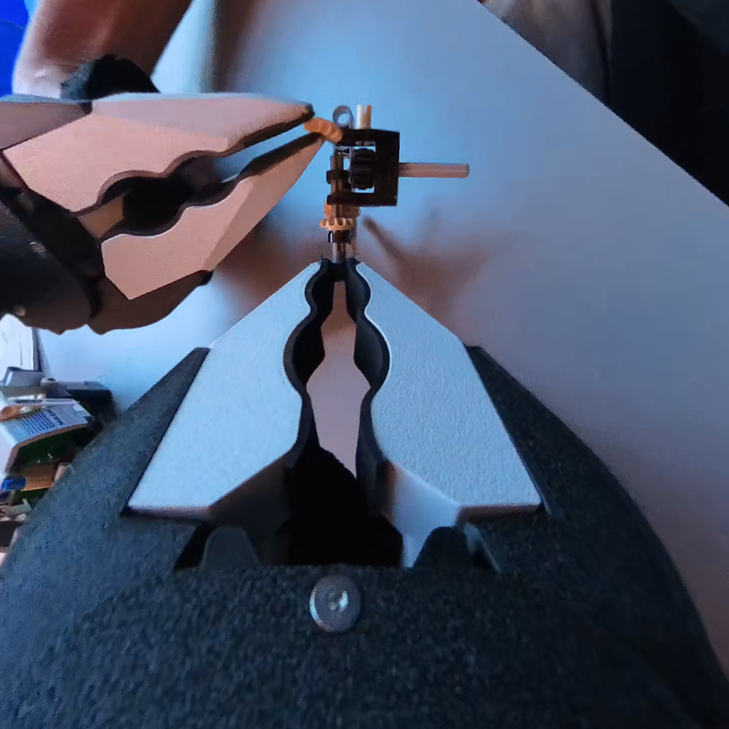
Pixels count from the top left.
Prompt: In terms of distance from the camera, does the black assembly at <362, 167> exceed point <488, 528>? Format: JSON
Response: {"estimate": true}

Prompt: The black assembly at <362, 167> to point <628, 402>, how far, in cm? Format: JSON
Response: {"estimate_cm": 11.2}

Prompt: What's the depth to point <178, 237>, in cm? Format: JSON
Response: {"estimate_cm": 13.9}

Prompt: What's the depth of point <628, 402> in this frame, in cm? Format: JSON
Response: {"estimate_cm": 13.8}

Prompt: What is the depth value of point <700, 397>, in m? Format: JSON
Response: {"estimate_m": 0.130}

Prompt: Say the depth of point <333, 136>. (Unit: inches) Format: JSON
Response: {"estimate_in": 4.7}

